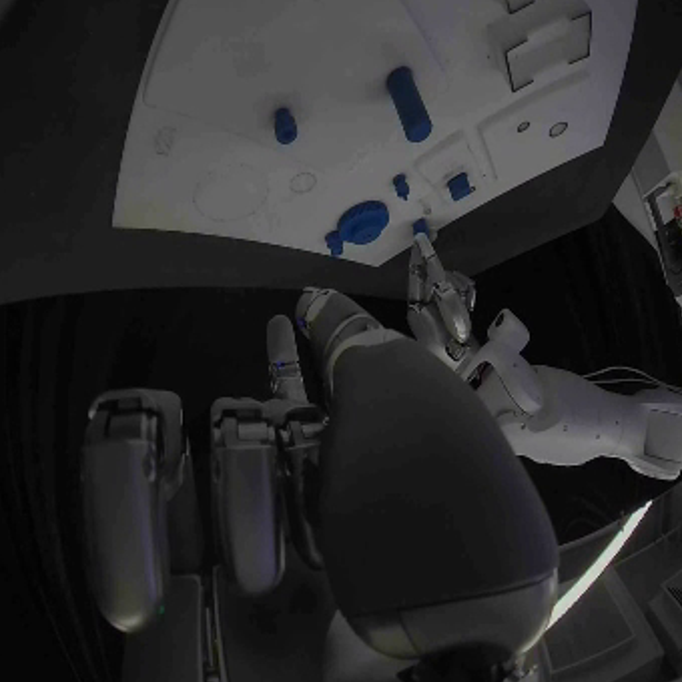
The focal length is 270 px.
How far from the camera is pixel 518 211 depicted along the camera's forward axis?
0.40m

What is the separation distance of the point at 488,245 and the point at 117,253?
2.081ft

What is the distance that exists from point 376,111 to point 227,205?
13.6 centimetres

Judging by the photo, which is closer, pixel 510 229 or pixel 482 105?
pixel 482 105

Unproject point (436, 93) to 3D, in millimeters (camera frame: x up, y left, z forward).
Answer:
(136, -62, 150)

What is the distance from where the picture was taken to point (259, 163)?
186mm

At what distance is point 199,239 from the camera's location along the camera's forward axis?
243mm

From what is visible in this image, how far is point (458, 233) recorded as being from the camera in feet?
1.45

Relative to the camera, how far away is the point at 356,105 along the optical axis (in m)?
0.15

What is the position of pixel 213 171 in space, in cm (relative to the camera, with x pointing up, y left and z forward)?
(10.1, 9.3, 17.4)

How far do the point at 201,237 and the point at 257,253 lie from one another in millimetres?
80

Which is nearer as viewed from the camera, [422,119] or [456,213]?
[422,119]

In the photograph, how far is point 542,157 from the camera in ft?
0.80

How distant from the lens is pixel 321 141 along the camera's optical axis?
0.17m

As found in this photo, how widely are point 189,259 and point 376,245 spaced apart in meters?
0.26

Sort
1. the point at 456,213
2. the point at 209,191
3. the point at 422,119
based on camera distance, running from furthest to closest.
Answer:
the point at 456,213 → the point at 209,191 → the point at 422,119

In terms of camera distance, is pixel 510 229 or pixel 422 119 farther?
pixel 510 229

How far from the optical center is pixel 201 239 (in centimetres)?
24.4

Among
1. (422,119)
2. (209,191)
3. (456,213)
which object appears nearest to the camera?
(422,119)

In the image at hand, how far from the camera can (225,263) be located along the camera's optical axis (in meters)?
0.31

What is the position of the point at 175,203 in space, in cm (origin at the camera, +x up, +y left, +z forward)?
(9.0, 13.1, 18.5)

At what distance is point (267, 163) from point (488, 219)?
37.8 centimetres

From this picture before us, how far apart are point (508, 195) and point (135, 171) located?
0.44 meters
